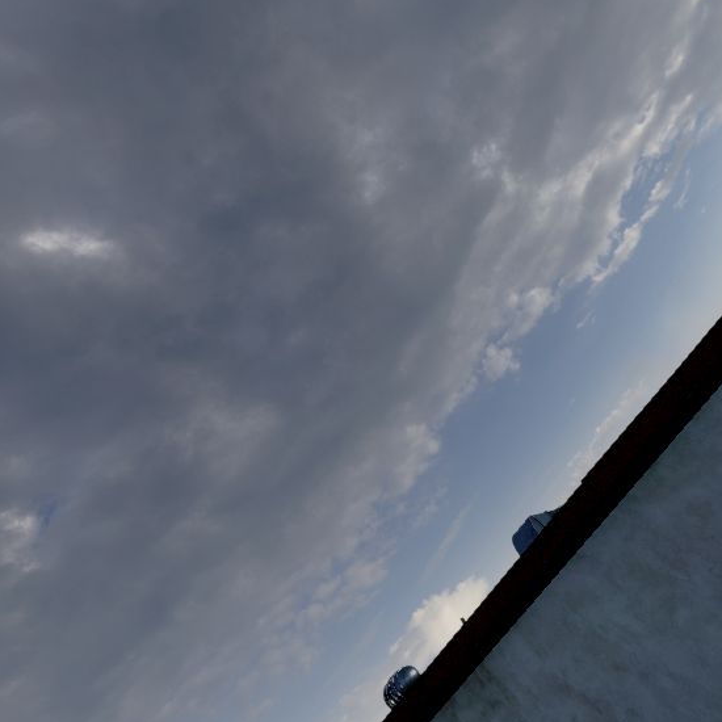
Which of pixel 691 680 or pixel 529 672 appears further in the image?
pixel 529 672

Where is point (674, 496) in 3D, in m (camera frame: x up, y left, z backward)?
(-0.96, -2.21, -2.84)

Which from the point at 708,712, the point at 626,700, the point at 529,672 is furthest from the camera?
the point at 529,672

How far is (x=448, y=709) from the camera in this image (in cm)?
335

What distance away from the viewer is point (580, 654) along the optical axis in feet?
9.61

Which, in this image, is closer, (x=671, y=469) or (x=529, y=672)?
(x=671, y=469)

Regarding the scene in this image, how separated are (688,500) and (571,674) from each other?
1504 millimetres

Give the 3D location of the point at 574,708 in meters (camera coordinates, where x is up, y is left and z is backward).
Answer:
(-2.48, -1.53, -2.88)

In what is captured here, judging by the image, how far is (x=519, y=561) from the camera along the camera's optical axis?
324cm

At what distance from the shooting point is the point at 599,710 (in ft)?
9.16

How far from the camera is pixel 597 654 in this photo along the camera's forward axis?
287 centimetres

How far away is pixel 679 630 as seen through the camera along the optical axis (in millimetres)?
2654

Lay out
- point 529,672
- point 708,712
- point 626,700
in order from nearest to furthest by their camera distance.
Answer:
point 708,712 → point 626,700 → point 529,672

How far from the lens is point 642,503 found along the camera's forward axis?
2934mm

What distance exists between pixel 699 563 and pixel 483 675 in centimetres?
182

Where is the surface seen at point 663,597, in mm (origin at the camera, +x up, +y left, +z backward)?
(-1620, -2068, -2740)

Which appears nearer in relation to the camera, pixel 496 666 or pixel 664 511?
pixel 664 511

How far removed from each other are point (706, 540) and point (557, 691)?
152 cm

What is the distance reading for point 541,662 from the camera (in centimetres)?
306

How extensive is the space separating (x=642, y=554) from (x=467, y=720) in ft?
6.29

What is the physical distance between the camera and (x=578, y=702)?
2.87 m

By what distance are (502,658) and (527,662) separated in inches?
7.6

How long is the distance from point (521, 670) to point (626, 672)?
728mm
